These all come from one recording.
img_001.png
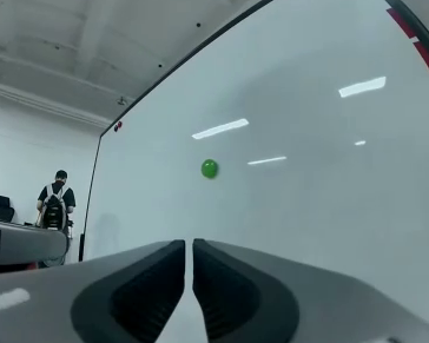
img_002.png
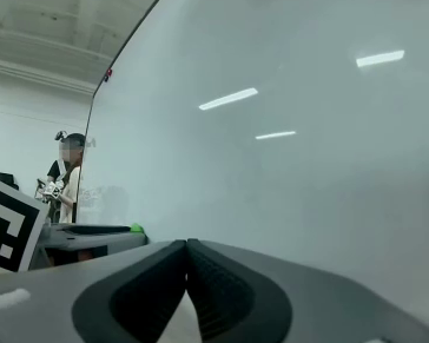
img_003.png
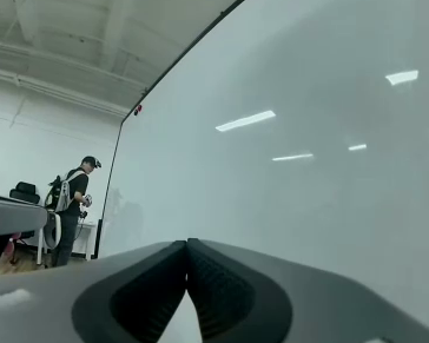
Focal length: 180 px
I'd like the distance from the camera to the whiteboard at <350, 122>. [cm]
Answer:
The camera is 13.7 cm from the whiteboard at <350, 122>.
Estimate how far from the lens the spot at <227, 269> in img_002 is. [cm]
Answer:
Estimated at 7.4 cm.
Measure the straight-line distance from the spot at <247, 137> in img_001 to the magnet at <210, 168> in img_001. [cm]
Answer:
Just about 7.7 cm.
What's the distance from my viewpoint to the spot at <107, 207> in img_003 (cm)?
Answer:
77.5 cm or so.
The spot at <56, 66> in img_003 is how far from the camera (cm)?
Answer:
Roughly 194.5 cm from the viewpoint.
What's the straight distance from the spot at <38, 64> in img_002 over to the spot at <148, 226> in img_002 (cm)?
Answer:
Looks like 344.1 cm.
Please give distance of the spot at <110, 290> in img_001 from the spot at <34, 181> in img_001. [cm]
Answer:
Looks like 333.5 cm.
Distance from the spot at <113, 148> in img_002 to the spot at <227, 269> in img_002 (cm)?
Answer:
Approximately 37.2 cm.
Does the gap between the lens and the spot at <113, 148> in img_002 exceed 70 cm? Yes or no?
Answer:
No
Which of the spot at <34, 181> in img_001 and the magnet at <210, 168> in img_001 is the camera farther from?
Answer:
The spot at <34, 181> in img_001 lies farther out.
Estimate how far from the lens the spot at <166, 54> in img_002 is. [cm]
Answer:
22.4 cm, roughly.
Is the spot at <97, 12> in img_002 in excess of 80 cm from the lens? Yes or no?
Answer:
Yes
